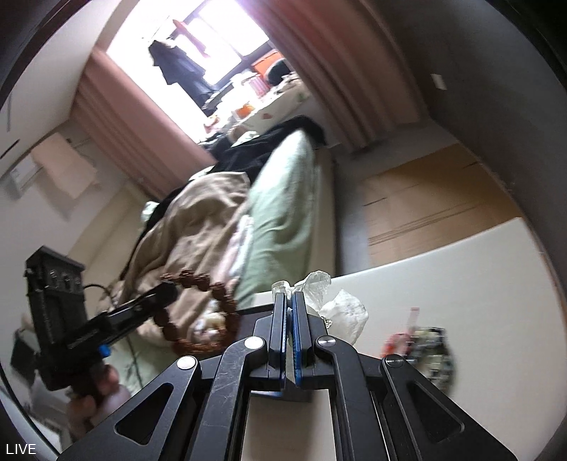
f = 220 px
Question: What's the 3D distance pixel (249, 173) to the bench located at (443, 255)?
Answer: 0.819 m

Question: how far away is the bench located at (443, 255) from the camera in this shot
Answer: 0.211 m

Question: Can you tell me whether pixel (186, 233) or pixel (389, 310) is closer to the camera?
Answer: pixel (389, 310)

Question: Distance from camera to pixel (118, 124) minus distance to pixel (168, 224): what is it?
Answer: 0.710 m

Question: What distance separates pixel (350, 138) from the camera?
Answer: 1.315 m

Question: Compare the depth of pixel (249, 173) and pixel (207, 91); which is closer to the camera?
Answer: pixel (249, 173)

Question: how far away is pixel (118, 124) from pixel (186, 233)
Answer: 1.871 m

